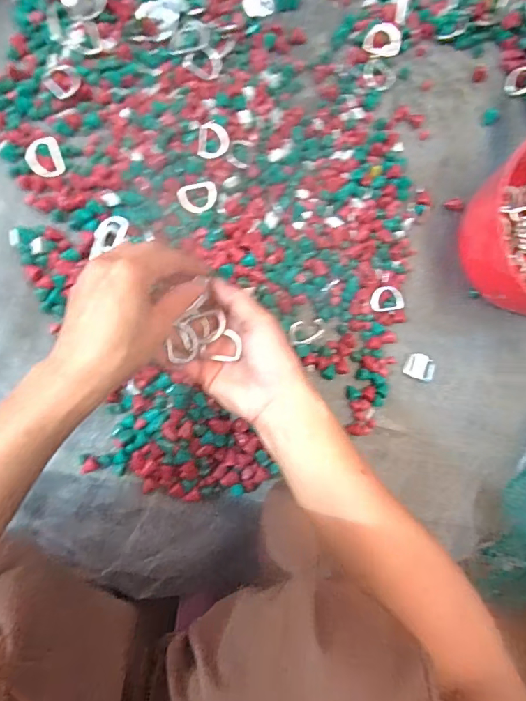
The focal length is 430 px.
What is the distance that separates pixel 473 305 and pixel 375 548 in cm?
31.6

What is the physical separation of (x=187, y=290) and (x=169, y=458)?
17.4cm

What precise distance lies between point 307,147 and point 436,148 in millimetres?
148

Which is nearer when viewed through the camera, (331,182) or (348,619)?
(348,619)

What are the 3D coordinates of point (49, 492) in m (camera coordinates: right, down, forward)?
(-0.203, 0.136, 0.410)

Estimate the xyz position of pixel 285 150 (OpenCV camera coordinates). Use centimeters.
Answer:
(2.3, -20.7, 44.4)

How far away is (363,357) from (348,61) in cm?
31.4

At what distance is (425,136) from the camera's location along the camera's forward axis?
18.66 inches

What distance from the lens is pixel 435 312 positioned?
1.564ft

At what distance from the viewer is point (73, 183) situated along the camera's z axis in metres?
0.412

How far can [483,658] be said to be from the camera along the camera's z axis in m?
0.250

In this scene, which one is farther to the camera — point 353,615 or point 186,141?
point 186,141

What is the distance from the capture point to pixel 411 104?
0.473 meters

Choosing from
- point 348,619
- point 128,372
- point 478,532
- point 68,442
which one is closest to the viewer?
point 348,619

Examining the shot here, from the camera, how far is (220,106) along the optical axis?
43.4cm

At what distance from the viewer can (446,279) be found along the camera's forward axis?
1.558 ft

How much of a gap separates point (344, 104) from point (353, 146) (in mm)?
44

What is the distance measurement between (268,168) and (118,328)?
266 mm

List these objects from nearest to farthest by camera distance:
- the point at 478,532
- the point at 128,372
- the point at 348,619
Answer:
the point at 348,619
the point at 128,372
the point at 478,532

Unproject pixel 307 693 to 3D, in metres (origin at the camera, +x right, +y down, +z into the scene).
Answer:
(0.016, 0.124, 0.156)

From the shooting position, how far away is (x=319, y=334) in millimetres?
449

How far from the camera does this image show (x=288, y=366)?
0.313m
